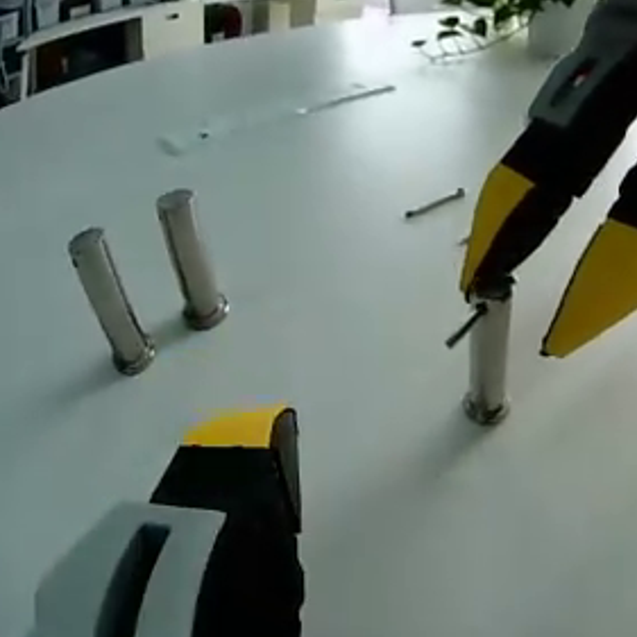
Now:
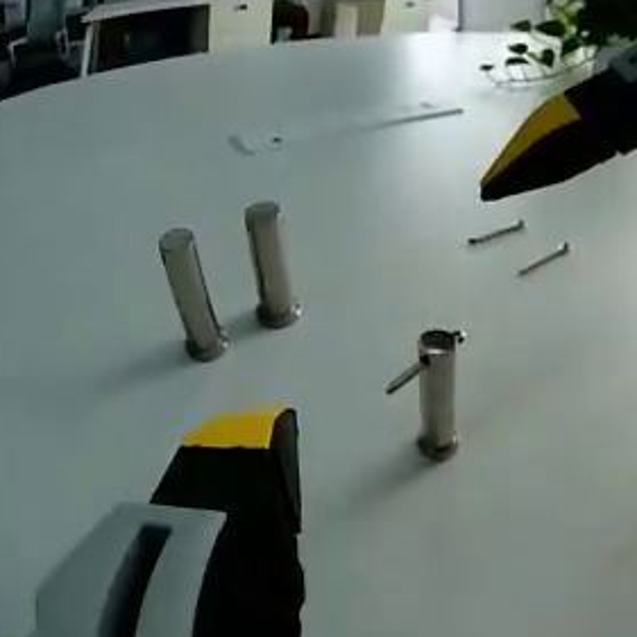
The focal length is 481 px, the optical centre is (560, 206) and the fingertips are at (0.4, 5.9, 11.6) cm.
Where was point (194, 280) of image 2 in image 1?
[110, 285]
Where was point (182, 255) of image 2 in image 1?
[93, 257]
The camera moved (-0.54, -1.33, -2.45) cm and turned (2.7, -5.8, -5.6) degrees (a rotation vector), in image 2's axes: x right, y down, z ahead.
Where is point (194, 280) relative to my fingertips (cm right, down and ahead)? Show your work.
Same point in image 1: (110, 285)
Lens distortion: too large to triangulate
Depth by eye ≈ 17.1 cm
Right of the camera ≈ -16.7 cm
Down from the camera ≈ 3.4 cm
From the fingertips = (right, down, depth) - fingertips = (-16.7, 3.4, 17.1) - (0.4, 5.9, 11.6) = (-17.1, -2.5, 5.5) cm
Between the fingers? no
